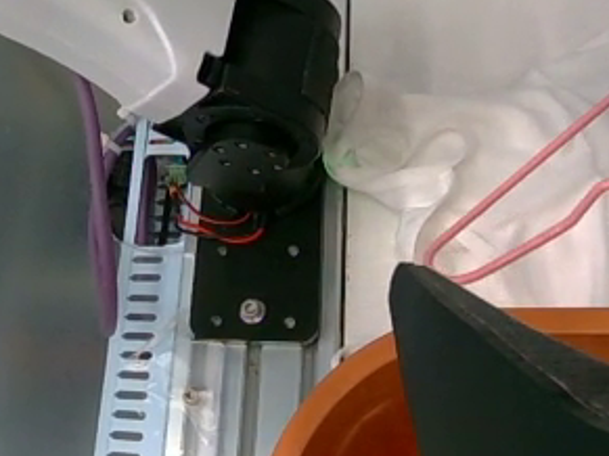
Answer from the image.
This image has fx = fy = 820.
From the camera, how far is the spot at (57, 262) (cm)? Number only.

48.0

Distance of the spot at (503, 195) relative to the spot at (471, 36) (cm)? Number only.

11.7

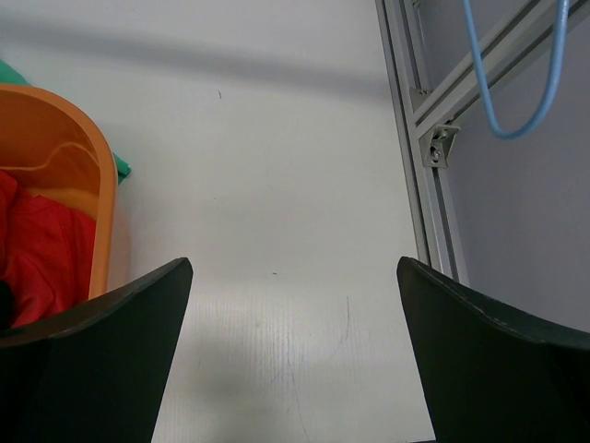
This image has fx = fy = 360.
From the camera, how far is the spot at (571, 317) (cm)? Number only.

35.8

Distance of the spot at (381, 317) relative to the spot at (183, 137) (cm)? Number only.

32.0

